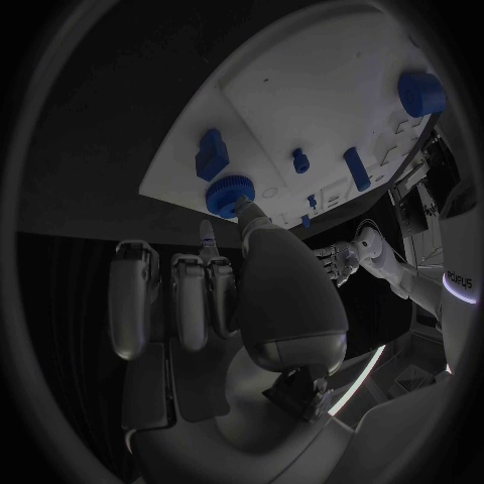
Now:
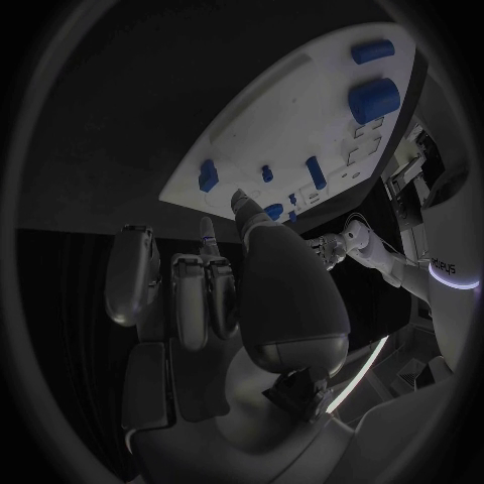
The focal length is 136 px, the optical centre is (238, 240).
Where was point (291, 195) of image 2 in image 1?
[311, 196]
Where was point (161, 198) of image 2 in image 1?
[143, 190]
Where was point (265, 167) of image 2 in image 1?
[298, 152]
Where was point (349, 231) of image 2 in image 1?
[363, 239]
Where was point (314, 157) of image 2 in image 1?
[353, 149]
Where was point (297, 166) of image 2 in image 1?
[334, 159]
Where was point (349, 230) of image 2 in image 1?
[362, 238]
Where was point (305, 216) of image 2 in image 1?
[316, 220]
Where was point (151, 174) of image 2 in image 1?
[126, 154]
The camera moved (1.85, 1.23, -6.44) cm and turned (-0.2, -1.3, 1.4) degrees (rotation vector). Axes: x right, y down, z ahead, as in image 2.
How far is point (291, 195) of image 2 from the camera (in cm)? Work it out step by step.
Match in image 1: (311, 196)
Lens distortion: too large to triangulate
Depth by eye ≈ 28.9 cm
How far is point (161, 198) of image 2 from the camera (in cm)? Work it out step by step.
Match in image 1: (143, 190)
Lens distortion: too large to triangulate
Depth by eye ≈ 18.7 cm
